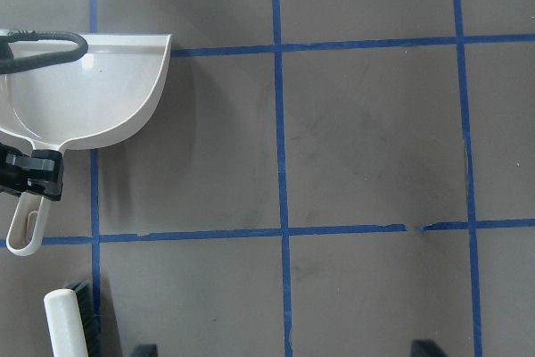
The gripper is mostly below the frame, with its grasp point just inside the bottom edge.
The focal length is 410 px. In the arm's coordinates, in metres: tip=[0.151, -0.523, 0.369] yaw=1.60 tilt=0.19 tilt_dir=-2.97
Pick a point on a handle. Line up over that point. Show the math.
Handle: pixel (27, 230)
Spot straight below the gripper: (270, 275)
Offset right in the image: about -0.265 m
Offset up in the image: about 0.059 m
Image right, in the arm's axes = (cos(yaw), sin(yaw)) = (cos(1.60), sin(1.60)) = (-0.029, 1.000)
Image up, in the arm's axes = (-sin(yaw), cos(yaw)) = (-1.000, -0.029)
Move = offset right * image right + offset up * image up = -0.265 * (-0.029, 1.000) + 0.059 * (-1.000, -0.029) = (-0.051, -0.267) m
Target = tip + move = (0.151, -0.523) + (-0.051, -0.267) = (0.100, -0.790) m
Length of the move = sqrt((-0.051)^2 + (-0.267)^2) = 0.272 m
Already lined up (within 0.02 m)? 0.272 >= 0.02, so no
